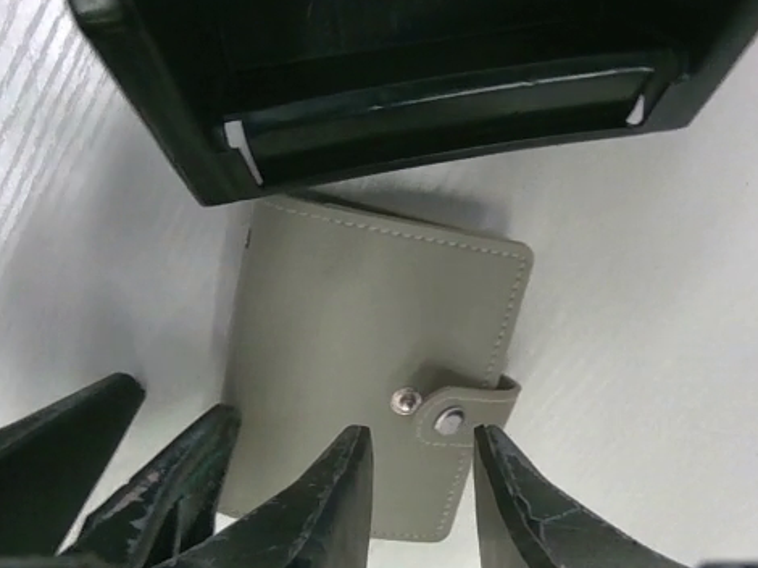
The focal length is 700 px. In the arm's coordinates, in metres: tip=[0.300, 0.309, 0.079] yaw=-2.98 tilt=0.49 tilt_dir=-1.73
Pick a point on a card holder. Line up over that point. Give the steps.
Card holder: at (378, 292)
Where the gripper would land: (391, 340)
Gap right in the image ≈ -0.003 m
Gap up in the image ≈ 0.014 m
Image right, in the arm's axes = (cos(yaw), sin(yaw)) = (cos(-2.98), sin(-2.98)) = (-0.987, -0.161)
Image up, in the arm's axes = (-sin(yaw), cos(yaw)) = (0.161, -0.987)
Move = gap right × image right + gap up × image up = -0.003 × (-0.987, -0.161) + 0.014 × (0.161, -0.987) = (0.005, -0.013) m
New position = tip + move = (0.300, 0.309) + (0.005, -0.013) = (0.305, 0.296) m
Distance to move = √(0.005² + (-0.013)²) = 0.014 m
Lined up already (within 0.02 m)? 0.014 < 0.02, so yes
